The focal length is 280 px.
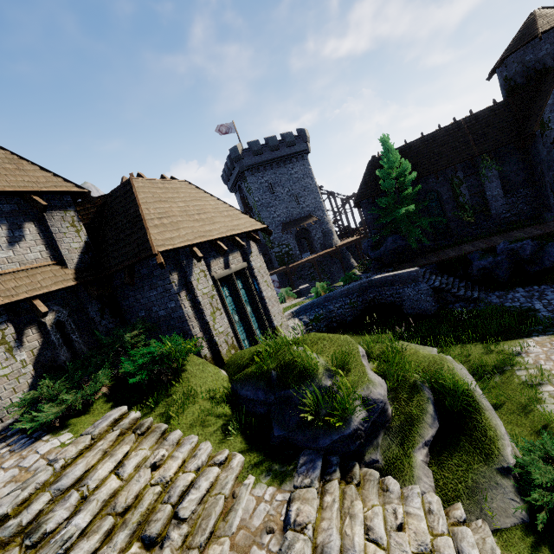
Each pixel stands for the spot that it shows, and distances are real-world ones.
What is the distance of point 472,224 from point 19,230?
27.4m

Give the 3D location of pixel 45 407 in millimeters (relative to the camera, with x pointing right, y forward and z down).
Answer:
(-5117, 6121, 2879)

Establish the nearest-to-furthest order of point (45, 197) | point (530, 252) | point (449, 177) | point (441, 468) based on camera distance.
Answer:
point (441, 468) < point (45, 197) < point (530, 252) < point (449, 177)

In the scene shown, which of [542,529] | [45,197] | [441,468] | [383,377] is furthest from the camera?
[45,197]

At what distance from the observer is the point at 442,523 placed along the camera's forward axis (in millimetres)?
4723

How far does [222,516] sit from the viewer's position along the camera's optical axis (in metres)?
4.80

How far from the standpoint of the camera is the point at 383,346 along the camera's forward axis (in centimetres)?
831

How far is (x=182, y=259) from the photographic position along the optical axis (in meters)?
9.14

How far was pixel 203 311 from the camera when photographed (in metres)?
9.37

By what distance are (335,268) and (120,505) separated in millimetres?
38091

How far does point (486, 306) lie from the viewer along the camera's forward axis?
14.6 metres

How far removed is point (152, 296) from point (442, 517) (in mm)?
9080

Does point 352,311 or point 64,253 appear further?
point 352,311

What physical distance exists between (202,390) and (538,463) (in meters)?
7.47

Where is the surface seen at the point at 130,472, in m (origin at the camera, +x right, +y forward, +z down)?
(-2.72, 5.14, 3.62)

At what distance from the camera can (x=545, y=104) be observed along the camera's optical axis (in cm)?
1678

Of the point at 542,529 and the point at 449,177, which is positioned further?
the point at 449,177

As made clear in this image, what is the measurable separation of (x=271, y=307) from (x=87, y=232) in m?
7.95

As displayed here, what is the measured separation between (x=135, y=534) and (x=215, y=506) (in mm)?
1250

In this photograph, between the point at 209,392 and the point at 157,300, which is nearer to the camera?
the point at 209,392

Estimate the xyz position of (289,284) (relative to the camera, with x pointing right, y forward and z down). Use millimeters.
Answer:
(1747, 38562, 1024)

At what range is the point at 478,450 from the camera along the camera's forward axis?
563 cm

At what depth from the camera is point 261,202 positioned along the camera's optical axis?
1497 inches
